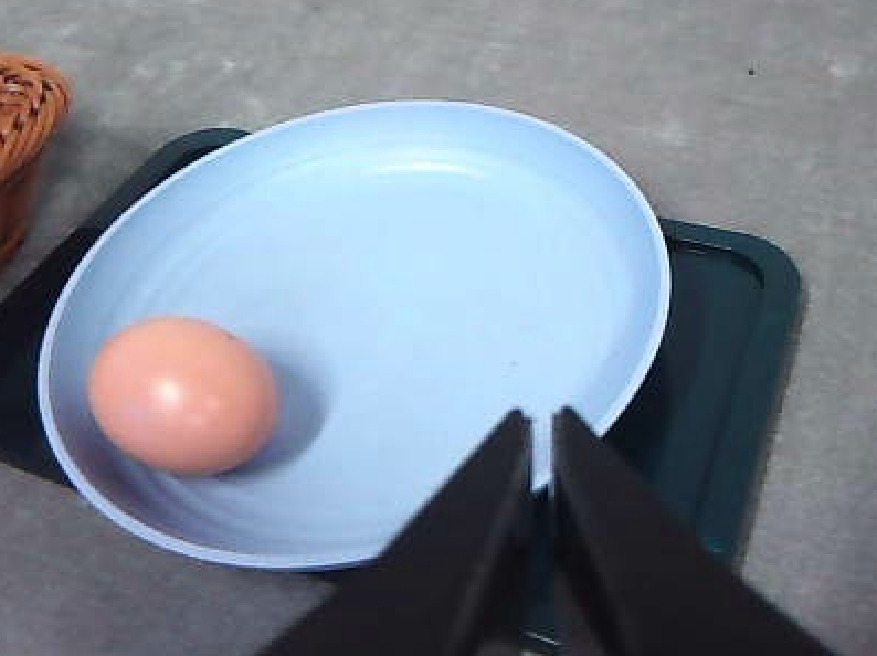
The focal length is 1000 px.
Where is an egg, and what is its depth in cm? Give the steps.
Location: (182, 394)
Edges: (89, 395), (277, 395)
Size in the image = 277 - 89 = 188 px
Real size ≈ 5.2 cm
Distance from the camera = focal length * real size / size in the image = 1000 * 5.2 / 188 = 27.7 cm
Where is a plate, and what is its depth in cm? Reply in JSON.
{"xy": [434, 266], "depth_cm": 36.2}
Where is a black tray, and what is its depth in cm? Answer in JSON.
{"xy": [699, 422], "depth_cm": 31.1}
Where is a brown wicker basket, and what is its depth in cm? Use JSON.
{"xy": [5, 118], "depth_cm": 37.7}
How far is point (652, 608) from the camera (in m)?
0.077
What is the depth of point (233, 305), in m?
0.353
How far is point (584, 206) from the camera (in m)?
0.364
